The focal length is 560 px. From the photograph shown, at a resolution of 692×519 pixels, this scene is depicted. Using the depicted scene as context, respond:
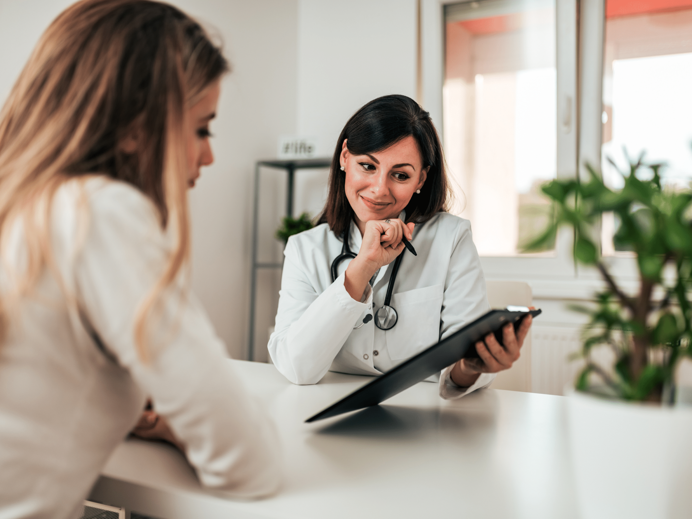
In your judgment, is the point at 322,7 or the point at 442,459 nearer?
the point at 442,459

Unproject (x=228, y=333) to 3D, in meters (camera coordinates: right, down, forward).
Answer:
(-0.63, 0.40, 3.02)

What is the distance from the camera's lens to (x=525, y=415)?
93cm

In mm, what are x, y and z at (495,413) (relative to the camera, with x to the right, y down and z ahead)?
(251, 260, 939)

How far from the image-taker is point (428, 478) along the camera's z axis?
2.12ft

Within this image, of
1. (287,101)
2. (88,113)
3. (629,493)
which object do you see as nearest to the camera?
(629,493)

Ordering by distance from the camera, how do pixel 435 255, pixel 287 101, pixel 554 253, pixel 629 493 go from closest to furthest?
pixel 629 493 < pixel 435 255 < pixel 554 253 < pixel 287 101

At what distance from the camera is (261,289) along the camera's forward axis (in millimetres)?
3281

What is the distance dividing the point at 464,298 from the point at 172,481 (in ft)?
2.95

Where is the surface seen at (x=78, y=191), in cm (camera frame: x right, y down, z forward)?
(-24, -6, 51)

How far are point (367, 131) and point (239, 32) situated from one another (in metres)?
1.93

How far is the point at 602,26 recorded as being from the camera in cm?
273

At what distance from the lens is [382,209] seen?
1.45 m

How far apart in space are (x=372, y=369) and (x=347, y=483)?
2.19 feet

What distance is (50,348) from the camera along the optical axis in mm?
514

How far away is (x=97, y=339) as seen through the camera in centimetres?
54

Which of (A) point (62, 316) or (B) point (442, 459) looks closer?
(A) point (62, 316)

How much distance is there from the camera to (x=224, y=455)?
55 centimetres

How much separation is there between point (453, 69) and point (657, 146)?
1.13 metres

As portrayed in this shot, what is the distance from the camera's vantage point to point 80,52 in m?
0.58

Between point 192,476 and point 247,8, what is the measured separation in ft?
9.65

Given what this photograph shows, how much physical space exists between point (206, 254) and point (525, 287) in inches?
67.1

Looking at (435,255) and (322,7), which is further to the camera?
(322,7)
